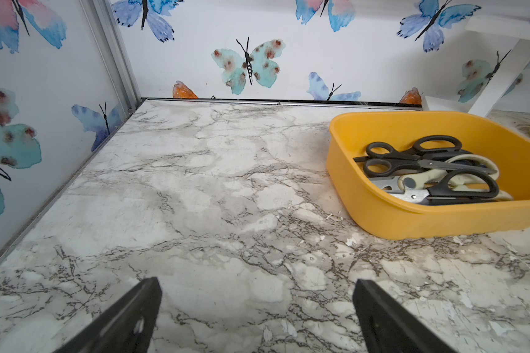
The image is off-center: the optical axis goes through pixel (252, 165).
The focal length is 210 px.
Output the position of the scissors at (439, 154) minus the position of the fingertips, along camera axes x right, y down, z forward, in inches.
[9.9, -2.9, 7.5]

